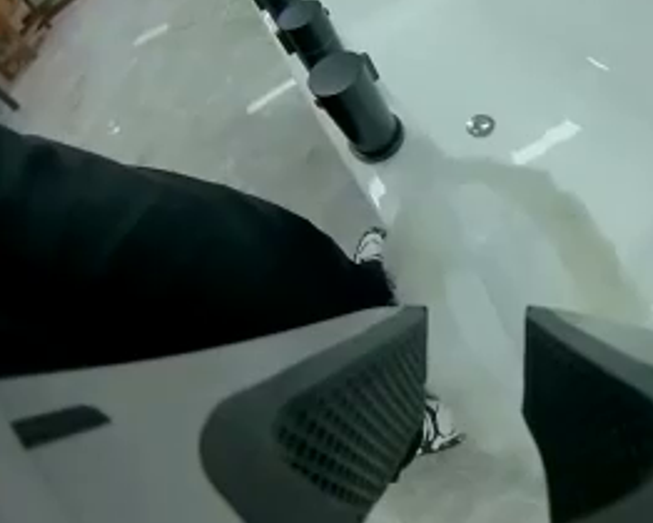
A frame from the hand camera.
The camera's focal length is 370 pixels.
When the point at (626, 23) and the point at (208, 63) are compared by camera distance, the farther is the point at (208, 63).
When the point at (320, 88) and the point at (210, 53) are compared by camera distance, the farther is the point at (210, 53).
When the point at (537, 98) and the point at (175, 130) are compared by camera distance, the farther is the point at (175, 130).
